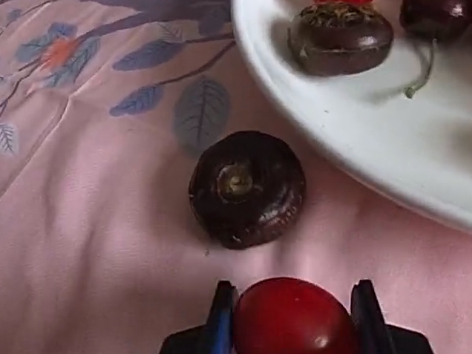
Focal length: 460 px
Distance of the dark fruit at (248, 179) from the lens?
(A) 147 millimeters
(B) 38 millimeters
(C) 75 millimeters
=> (A) 147 millimeters
will need to grip the dark fruit at (248, 179), how wide is it
(A) 39 millimeters
(B) 24 millimeters
=> (A) 39 millimeters
